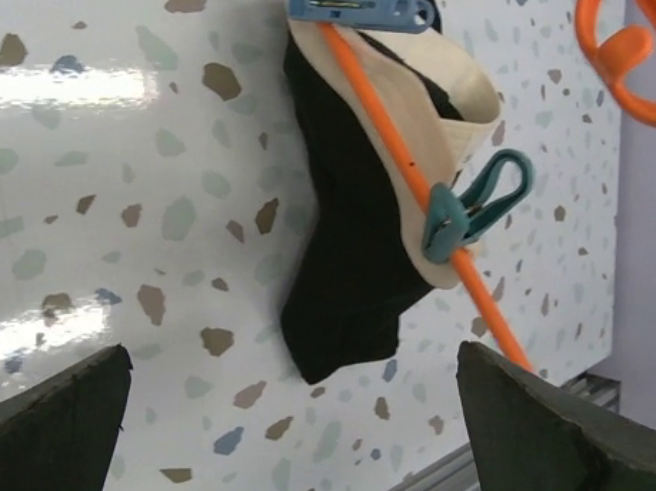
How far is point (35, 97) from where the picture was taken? 8.7 in
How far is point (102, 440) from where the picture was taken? 5.0 in
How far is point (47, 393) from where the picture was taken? 4.3 in
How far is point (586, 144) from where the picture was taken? 19.8 in
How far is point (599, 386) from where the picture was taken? 23.0 in
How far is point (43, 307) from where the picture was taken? 9.0 in
